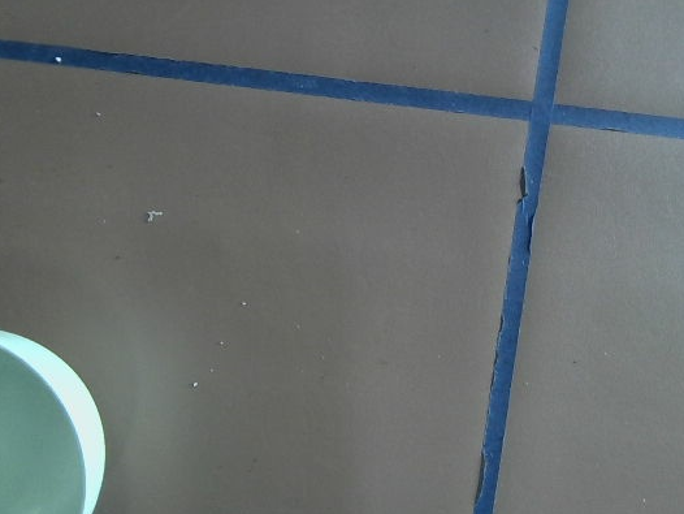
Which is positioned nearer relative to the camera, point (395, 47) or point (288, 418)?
point (395, 47)

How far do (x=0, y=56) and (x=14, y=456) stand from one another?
214mm

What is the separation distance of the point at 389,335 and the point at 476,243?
0.07m

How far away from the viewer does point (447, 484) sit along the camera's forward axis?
0.32 m

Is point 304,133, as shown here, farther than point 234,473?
No

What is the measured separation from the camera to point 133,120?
318 millimetres

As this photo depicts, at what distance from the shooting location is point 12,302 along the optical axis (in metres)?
0.34

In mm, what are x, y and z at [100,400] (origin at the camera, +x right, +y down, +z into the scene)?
(-131, 78, 337)

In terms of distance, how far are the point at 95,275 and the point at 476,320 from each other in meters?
0.20

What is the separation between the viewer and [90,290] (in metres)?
0.33

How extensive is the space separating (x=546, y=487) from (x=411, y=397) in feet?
0.28

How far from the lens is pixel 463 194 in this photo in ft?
1.00

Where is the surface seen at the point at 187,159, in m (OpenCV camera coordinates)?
(-0.081, -0.051, 0.317)

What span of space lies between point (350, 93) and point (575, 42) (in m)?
0.12

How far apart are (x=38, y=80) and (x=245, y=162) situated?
0.388 feet

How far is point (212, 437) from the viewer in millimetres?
331

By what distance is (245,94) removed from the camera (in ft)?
1.02

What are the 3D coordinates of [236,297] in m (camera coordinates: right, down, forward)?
(-0.056, 0.021, 0.322)

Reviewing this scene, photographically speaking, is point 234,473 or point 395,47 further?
point 234,473

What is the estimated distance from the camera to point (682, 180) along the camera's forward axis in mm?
295

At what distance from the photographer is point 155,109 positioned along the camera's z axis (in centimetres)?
31.6
